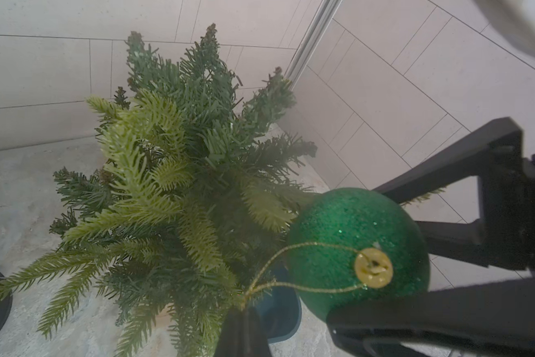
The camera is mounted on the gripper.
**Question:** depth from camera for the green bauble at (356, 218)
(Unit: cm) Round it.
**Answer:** Around 11 cm

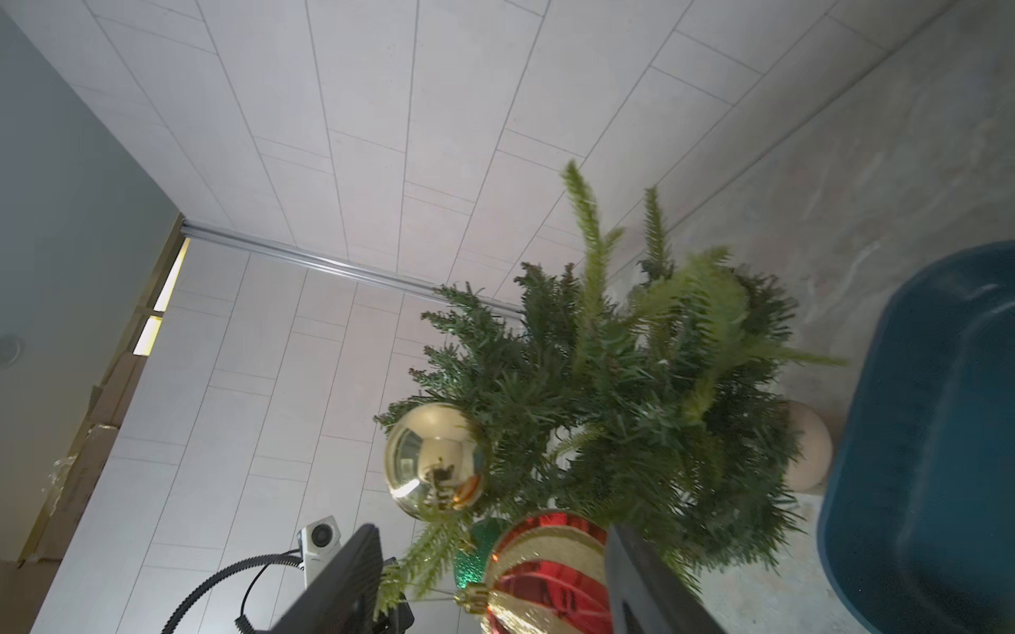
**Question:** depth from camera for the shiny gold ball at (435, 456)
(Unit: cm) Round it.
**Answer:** Around 18 cm

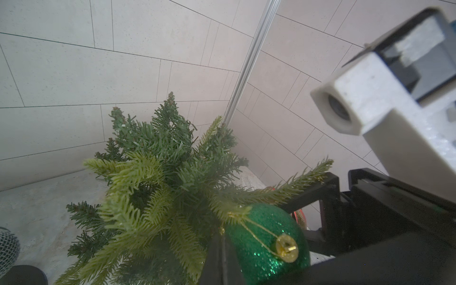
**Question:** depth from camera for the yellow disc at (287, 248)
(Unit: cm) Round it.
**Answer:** Around 9 cm

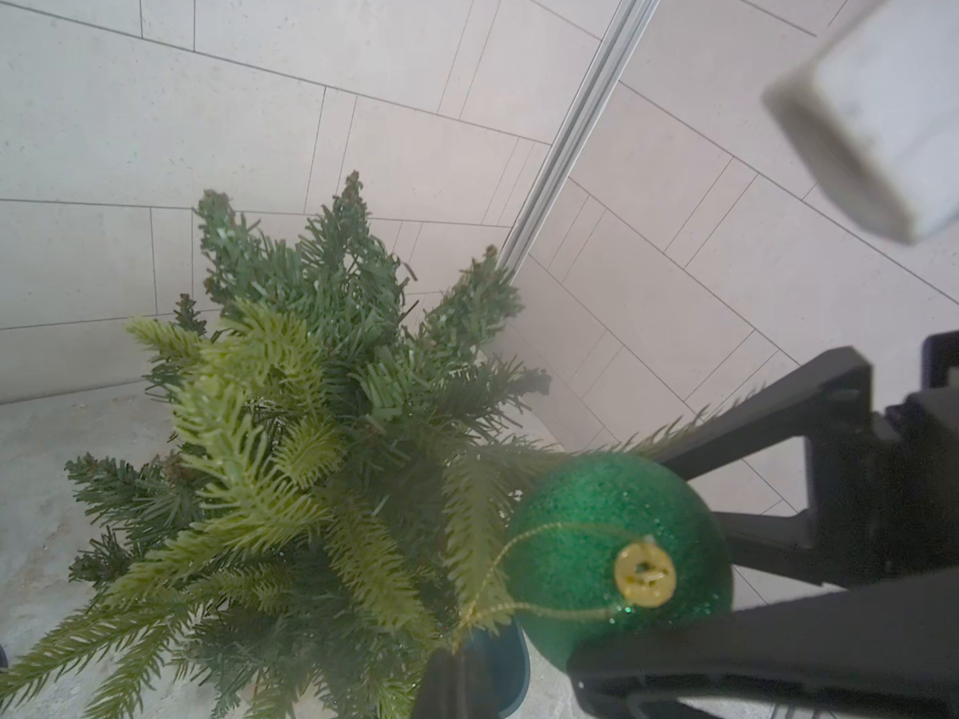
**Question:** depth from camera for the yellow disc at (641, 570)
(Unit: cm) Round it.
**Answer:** Around 10 cm

